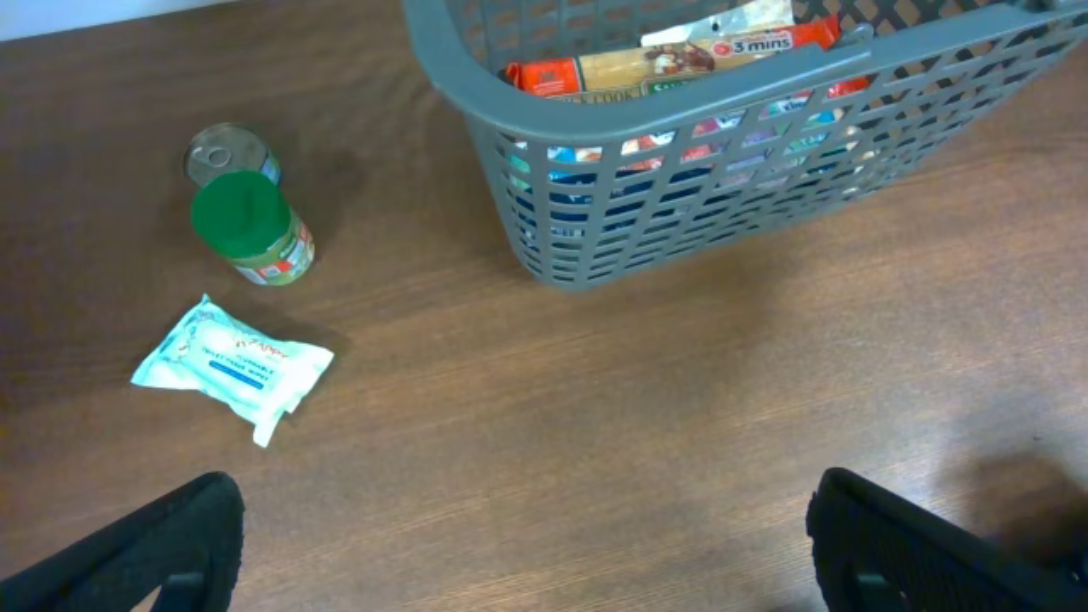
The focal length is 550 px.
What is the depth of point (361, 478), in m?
0.423
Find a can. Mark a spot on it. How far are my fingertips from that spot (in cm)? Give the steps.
Where the fingertips would meet: at (539, 502), depth ~ 9.5 cm
Can: at (228, 150), depth ~ 49.5 cm
Forward = object depth - fingertip depth = 49.5 - 9.5 = 40.0 cm
Right of the fingertips ~ -28.5 cm
Down from the fingertips ~ -17.5 cm
Distance = sqrt(forward**2 + right**2 + down**2) = sqrt(40.0**2 + (-28.5)**2 + (-17.5)**2) = 52.1 cm
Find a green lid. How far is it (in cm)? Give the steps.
Location: (240, 206)
Edges: (209, 245), (270, 183)
Span in pixels = sqrt((270 - 209)**2 + (245 - 183)**2) = 87 px
Actual span ~ 6.4 cm
Distance = focal length * actual span / span in pixels = 550 * 6.4 / 87 = 40.5 cm
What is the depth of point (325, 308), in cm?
47.5
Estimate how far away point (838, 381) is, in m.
0.457
